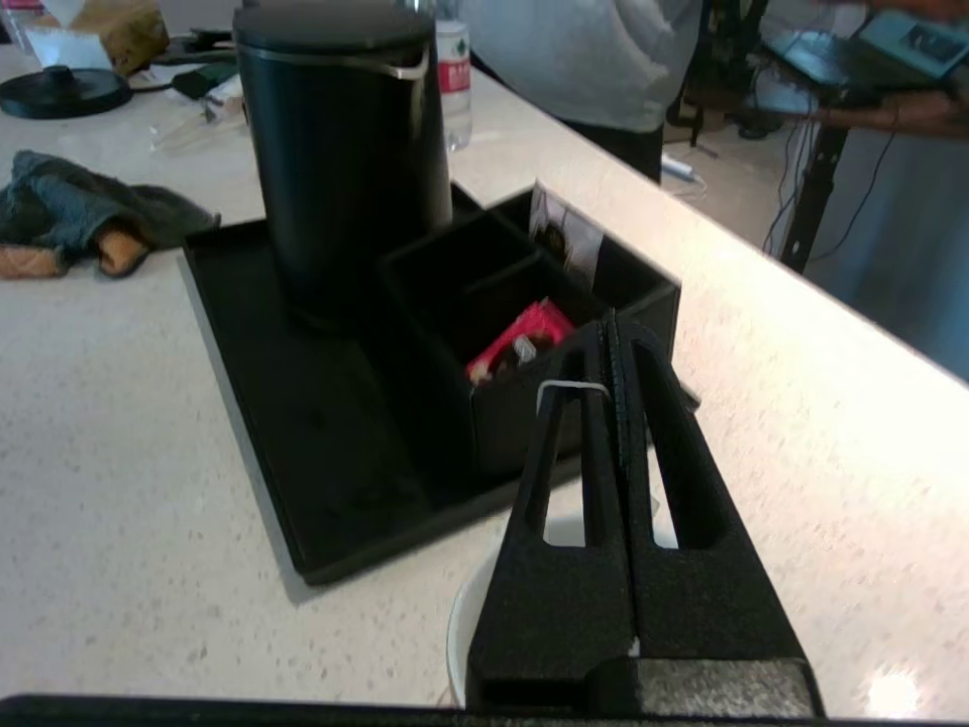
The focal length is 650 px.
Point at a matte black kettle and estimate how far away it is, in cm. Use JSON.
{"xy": [337, 64], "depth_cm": 35.0}
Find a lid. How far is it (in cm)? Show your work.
Pixel: (392, 31)
Edge pixels: (233, 27), (433, 27)
Size in the image = 433 - 233 = 200 px
Physical size: about 11.2 cm
Depth = focal length * physical size / size in the image = 650 * 11.2 / 200 = 36.4 cm
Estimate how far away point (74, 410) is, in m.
0.39
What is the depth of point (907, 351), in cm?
46.8
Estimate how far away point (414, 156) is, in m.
0.41
